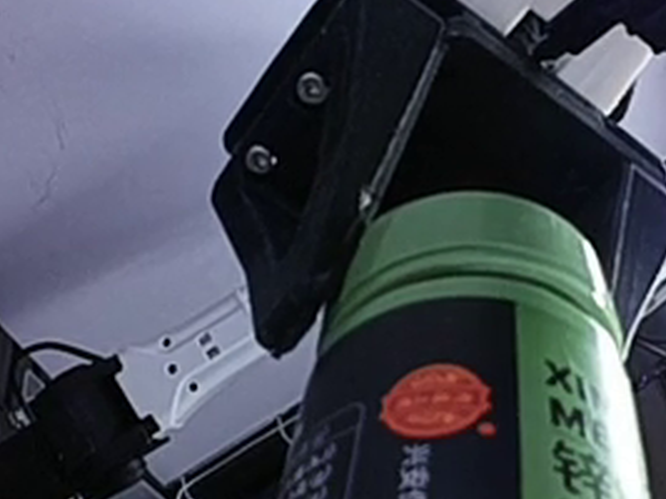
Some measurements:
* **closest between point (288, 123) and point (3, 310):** point (288, 123)
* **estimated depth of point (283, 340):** 5 in
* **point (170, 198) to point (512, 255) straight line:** 27 in
